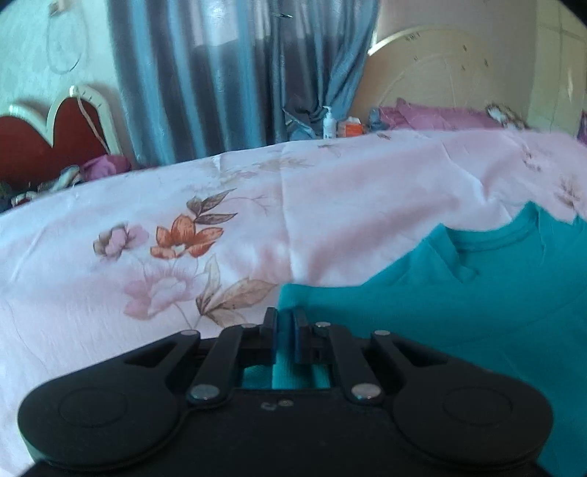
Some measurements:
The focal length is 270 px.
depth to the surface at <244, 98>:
1159 millimeters
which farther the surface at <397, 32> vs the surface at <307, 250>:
The surface at <397, 32>
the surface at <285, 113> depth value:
1226 millimeters
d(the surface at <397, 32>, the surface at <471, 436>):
1715 millimeters
